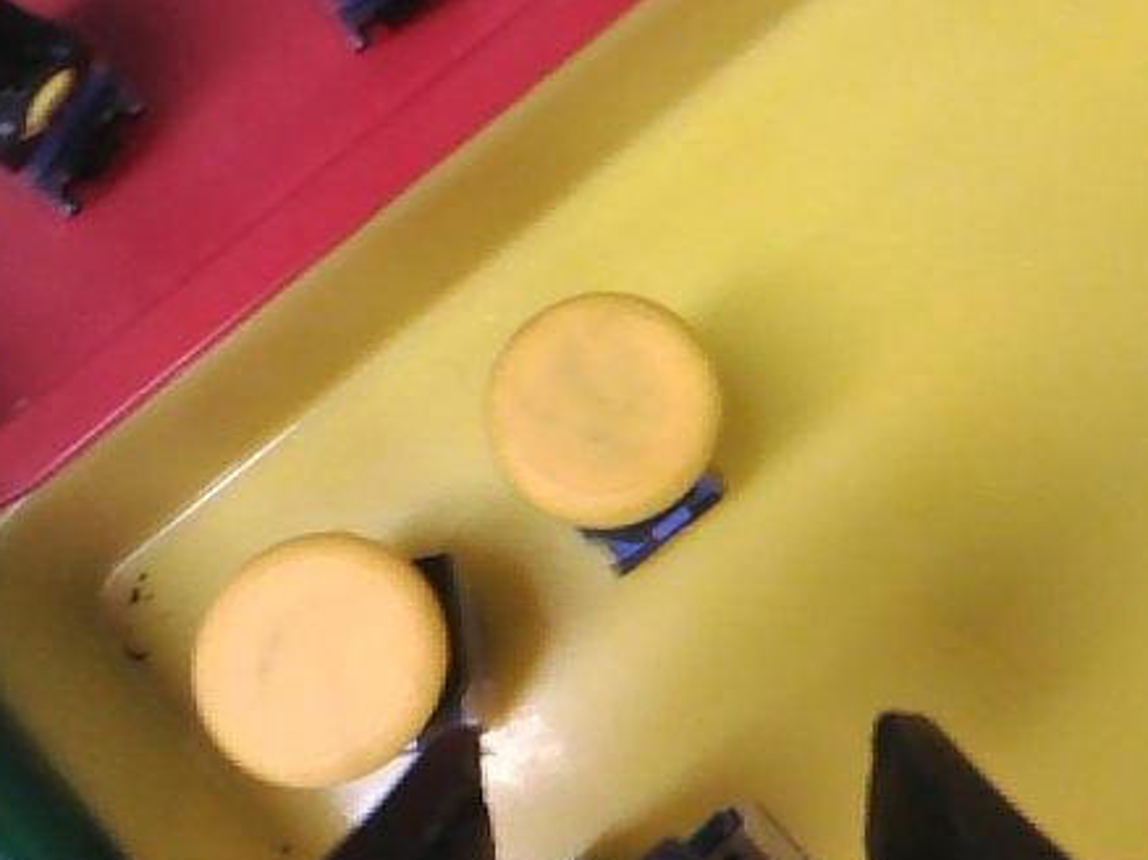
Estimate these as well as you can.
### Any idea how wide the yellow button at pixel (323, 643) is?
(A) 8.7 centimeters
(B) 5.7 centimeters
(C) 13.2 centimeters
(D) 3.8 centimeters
(D)

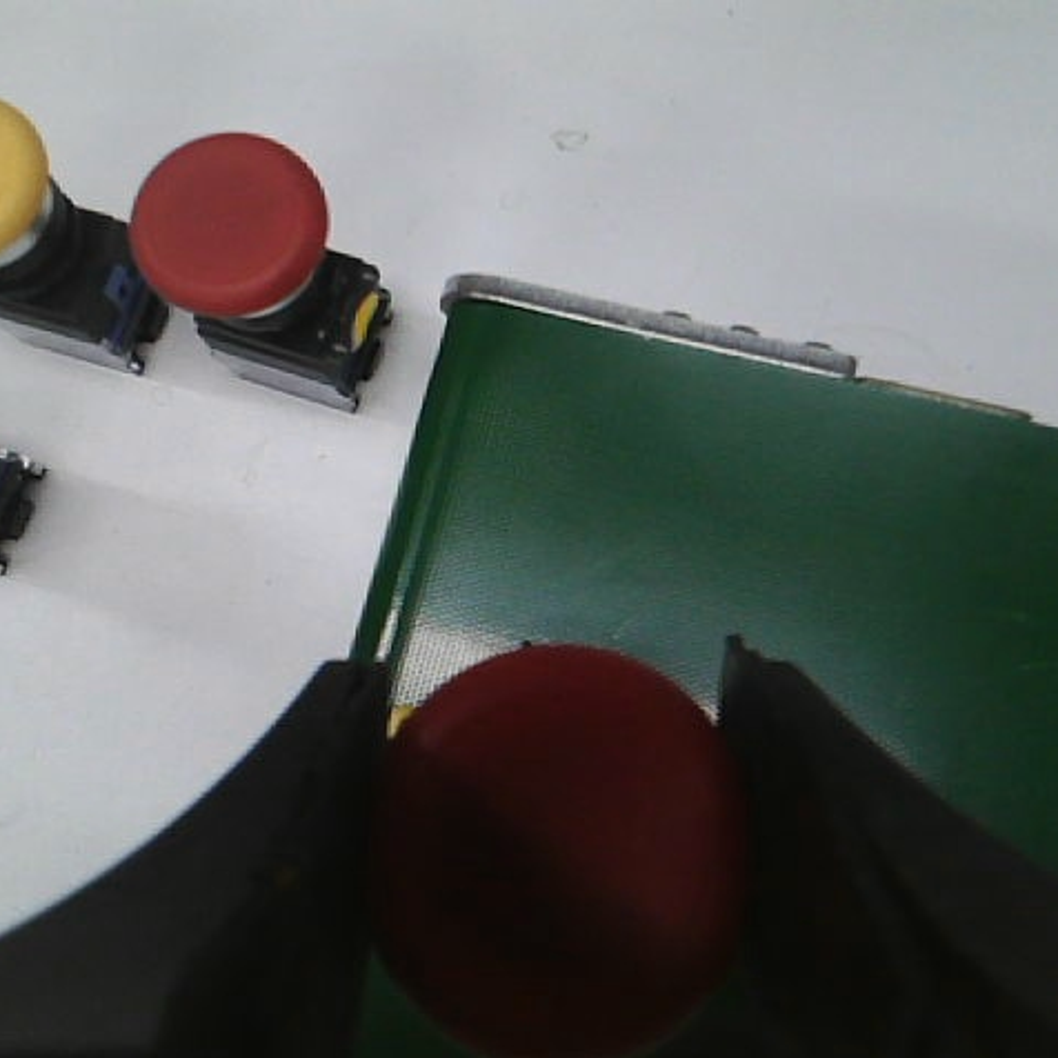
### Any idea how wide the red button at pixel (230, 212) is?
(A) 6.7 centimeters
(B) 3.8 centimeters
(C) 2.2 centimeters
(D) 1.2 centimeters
(B)

